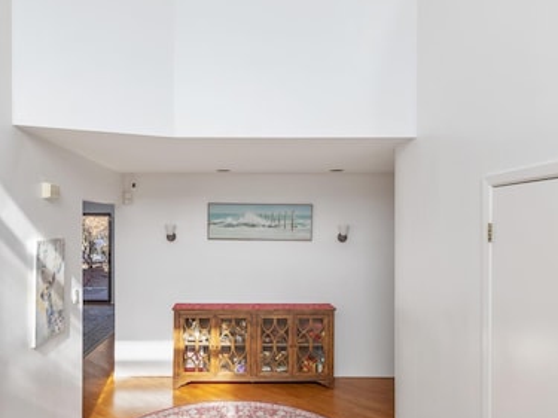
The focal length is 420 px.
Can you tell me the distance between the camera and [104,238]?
956cm

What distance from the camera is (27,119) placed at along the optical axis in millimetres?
2372

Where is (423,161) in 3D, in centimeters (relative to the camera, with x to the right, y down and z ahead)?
(89, -30, 290)

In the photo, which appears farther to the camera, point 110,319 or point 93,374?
point 110,319

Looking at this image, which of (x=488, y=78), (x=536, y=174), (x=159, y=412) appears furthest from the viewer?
(x=159, y=412)

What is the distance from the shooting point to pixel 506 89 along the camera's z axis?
2.03 metres

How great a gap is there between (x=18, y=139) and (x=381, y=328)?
167 inches

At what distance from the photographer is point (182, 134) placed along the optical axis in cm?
283

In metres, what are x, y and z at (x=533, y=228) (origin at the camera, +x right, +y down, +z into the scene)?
(0.98, 0.08, 1.84)

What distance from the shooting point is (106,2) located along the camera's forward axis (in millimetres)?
2559

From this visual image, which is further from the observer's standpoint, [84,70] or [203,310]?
[203,310]

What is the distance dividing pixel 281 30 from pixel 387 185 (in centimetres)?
275

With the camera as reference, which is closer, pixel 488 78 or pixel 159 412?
pixel 488 78

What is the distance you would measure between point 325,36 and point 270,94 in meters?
0.52

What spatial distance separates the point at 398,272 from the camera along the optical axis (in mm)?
3270

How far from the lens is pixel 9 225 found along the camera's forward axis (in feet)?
7.35

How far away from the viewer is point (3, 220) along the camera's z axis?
2187 mm

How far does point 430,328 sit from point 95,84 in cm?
254

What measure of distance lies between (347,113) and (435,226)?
36.8 inches

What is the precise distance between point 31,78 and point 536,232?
106 inches

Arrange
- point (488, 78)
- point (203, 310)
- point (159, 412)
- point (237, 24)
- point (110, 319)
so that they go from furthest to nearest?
point (110, 319) → point (203, 310) → point (159, 412) → point (237, 24) → point (488, 78)

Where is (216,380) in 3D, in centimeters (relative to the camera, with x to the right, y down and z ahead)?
(-70, 187, 448)

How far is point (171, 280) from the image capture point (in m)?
4.81
